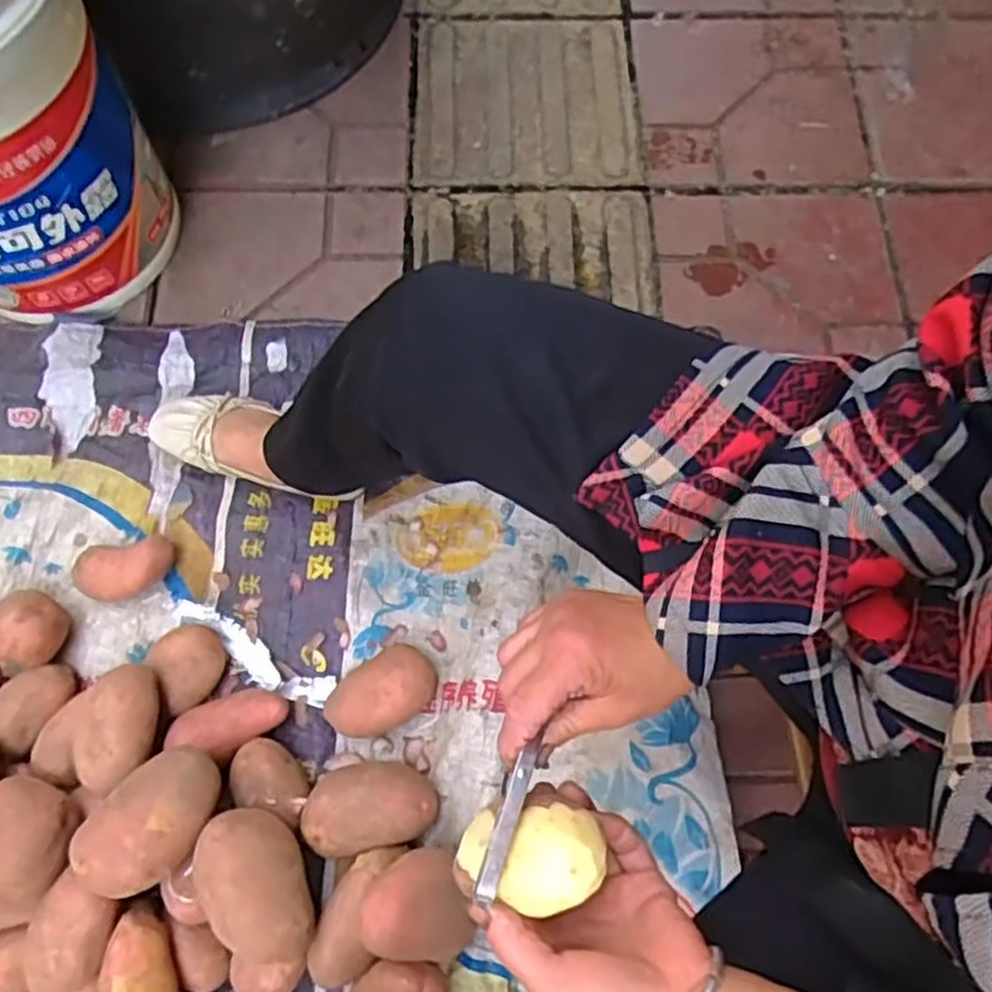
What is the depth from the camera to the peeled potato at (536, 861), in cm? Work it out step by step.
Edges: (455, 859), (606, 859)
Actual size across the line of sight ≈ 7.9 cm
Apparent size = 606 - 455 = 151 px
Focal length ≈ 780 px
Depth = focal length × actual size / apparent size = 780 × 7.9 / 151 = 40.8 cm
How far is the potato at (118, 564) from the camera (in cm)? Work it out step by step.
Edges: (73, 579), (175, 560)
Actual size across the line of sight ≈ 10.6 cm
Apparent size = √((175 - 73)² + (579 - 560)²) = 104 px
Depth = focal length × actual size / apparent size = 780 × 10.6 / 104 = 79.5 cm
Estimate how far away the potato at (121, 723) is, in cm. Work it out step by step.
Edges: (130, 664), (100, 796)
Actual size across the line of sight ≈ 12.3 cm
Apparent size = √((130 - 100)² + (796 - 664)²) = 135 px
Depth = focal length × actual size / apparent size = 780 × 12.3 / 135 = 71.1 cm
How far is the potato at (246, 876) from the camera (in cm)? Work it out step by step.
Edges: (253, 808), (253, 962)
Actual size across the line of sight ≈ 13.0 cm
Apparent size = 962 - 808 = 154 px
Depth = focal length × actual size / apparent size = 780 × 13.0 / 154 = 65.8 cm
